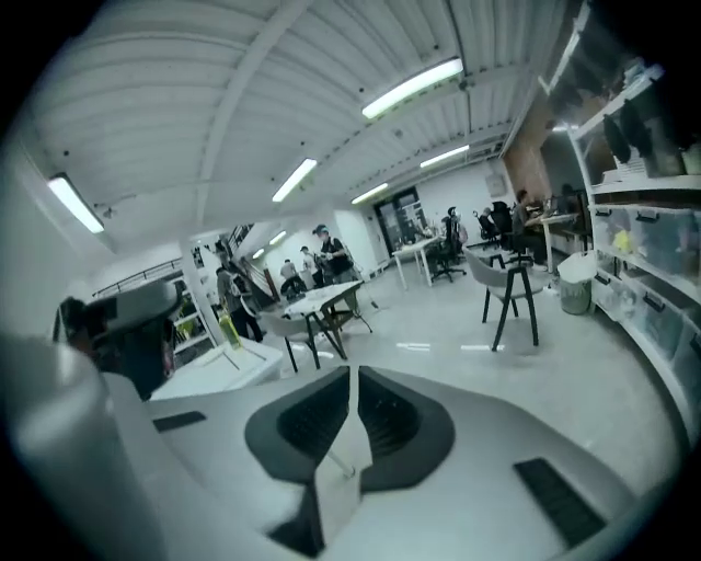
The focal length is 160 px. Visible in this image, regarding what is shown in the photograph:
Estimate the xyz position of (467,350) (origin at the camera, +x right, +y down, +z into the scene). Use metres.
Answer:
(0.935, 0.547, 1.151)

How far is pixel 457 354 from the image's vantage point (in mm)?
1153

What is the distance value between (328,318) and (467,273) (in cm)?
277.8

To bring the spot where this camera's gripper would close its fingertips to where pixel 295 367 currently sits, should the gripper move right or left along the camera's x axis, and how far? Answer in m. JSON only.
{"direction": "left", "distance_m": 0.628}

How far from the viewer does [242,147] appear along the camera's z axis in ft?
5.363

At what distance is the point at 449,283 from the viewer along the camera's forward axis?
8.814 ft

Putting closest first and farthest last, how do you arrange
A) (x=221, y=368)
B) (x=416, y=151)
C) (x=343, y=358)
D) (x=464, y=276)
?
(x=221, y=368) → (x=343, y=358) → (x=464, y=276) → (x=416, y=151)

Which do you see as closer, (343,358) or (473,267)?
(473,267)

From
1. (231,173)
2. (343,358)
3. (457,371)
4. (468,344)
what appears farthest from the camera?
(231,173)

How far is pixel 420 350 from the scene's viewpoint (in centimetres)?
139.5

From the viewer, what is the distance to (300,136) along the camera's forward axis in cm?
190.9

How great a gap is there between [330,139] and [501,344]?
347.6cm

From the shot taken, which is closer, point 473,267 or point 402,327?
point 473,267

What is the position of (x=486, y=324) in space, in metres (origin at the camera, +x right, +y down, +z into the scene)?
(1.286, 0.398, 1.318)

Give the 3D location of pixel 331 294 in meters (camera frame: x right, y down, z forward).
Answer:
(-0.231, 0.110, 1.703)

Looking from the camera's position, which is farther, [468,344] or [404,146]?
[404,146]

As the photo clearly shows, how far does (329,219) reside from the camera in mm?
4634

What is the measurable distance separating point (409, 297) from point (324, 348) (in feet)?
5.326

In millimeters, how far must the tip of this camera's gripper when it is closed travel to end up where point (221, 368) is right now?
625

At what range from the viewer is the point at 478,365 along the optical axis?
95.7 cm

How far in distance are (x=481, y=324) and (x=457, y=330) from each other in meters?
0.251

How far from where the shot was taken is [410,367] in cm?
122.9

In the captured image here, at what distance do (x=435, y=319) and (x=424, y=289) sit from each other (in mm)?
1116

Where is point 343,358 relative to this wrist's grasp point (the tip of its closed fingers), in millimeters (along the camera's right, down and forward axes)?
(-100, 736, 1535)

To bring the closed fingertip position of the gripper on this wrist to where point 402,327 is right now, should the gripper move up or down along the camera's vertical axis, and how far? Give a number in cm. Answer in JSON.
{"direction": "down", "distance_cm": 46.7}

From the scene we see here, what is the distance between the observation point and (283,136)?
177.8cm

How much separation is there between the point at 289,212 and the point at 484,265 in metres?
4.879
